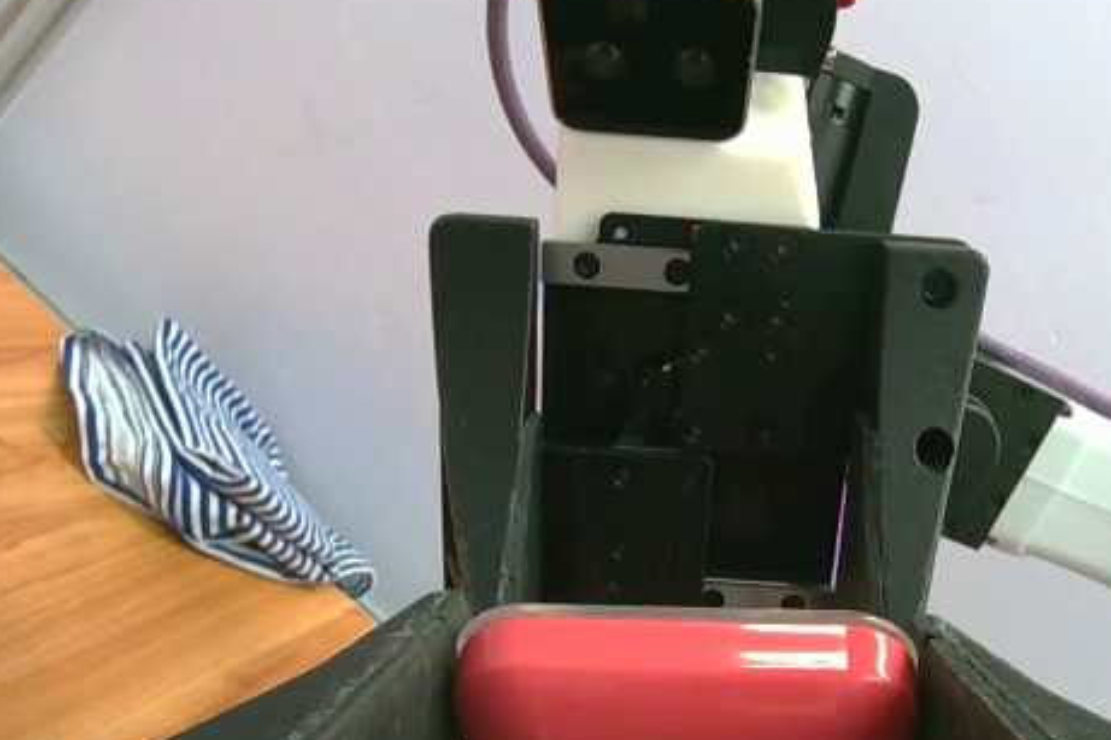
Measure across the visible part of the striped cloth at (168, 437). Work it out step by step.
True size: about 22.4 cm
Edge pixels: (72, 332), (300, 581)
Size in the image = sqrt((300 - 72)^2 + (581 - 332)^2) = 338 px
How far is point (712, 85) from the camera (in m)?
0.193
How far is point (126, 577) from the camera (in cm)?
49.0
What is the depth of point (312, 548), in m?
0.597
